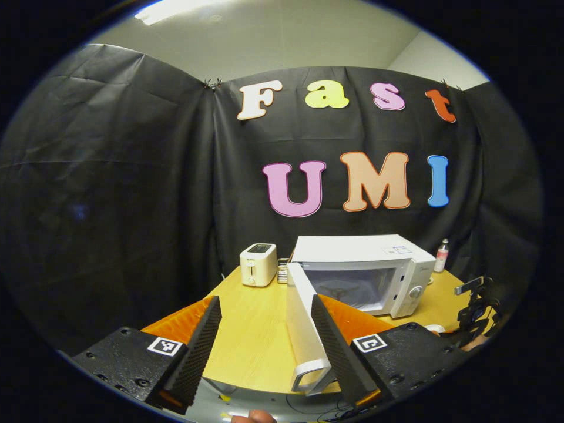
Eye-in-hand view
### I wonder if point column 155, row 237 is further away from the camera than point column 107, row 169.
Yes.

### How far back from the lens is point column 211, row 114 (cm)?
About 96 cm.

### Which of these is closer to the viewer: point column 205, row 245 or point column 154, row 269?
Point column 154, row 269.

